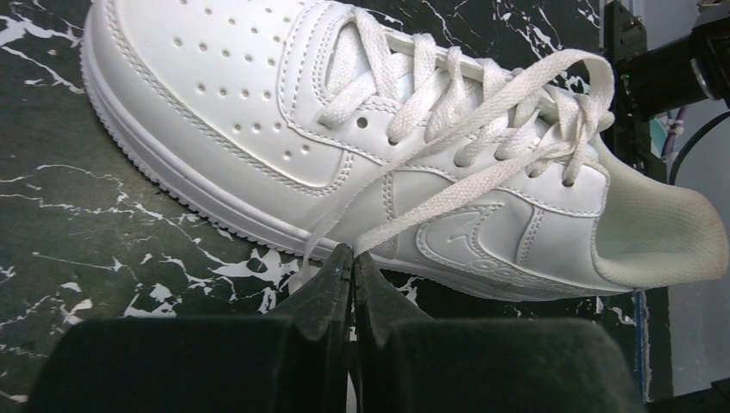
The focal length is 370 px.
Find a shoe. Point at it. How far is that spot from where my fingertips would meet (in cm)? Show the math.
Where the fingertips would meet: pixel (352, 254), depth ≈ 14.9 cm
Shoe: pixel (328, 131), depth ≈ 13.2 cm
Forward = object depth - fingertip depth = 13.2 - 14.9 = -1.7 cm
Right of the fingertips ≈ -0.8 cm
Down from the fingertips ≈ -4.6 cm
Straight-line distance = √(forward² + right² + down²) = √((-1.7)² + (-0.8)² + (-4.6)²) = 5.0 cm
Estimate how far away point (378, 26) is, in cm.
13.1
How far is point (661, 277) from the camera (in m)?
0.170
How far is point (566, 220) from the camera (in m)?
0.140
